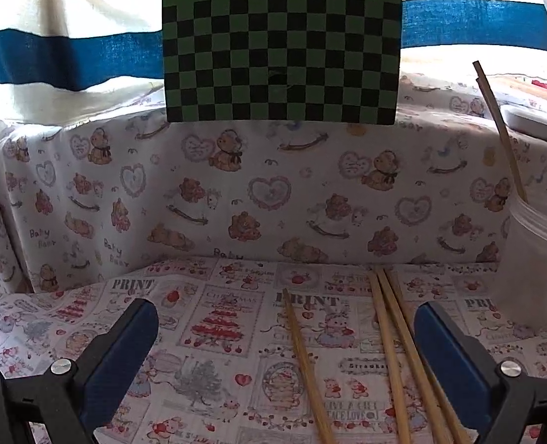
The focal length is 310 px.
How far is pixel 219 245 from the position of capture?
296 mm

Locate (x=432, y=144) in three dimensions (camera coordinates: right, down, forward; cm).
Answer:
(13.6, -6.6, 23.0)

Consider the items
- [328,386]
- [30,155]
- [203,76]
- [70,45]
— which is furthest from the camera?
[30,155]

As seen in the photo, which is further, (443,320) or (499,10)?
(499,10)

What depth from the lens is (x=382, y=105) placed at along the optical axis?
0.656ft

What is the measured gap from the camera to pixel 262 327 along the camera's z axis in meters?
0.226

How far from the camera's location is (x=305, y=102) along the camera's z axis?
0.671 feet

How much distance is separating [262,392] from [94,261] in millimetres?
267

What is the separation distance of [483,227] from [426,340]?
236 mm

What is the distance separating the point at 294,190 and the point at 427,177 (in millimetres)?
121

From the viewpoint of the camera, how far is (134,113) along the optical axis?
249 mm

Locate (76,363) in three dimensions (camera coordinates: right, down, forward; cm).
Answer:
(-5.6, 4.1, 6.7)

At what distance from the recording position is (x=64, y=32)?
0.700 feet

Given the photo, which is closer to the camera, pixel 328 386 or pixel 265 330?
pixel 328 386

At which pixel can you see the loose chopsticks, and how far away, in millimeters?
(390, 359), 190 millimeters

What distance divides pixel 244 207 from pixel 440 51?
295mm

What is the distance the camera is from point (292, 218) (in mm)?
274

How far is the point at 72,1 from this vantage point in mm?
187
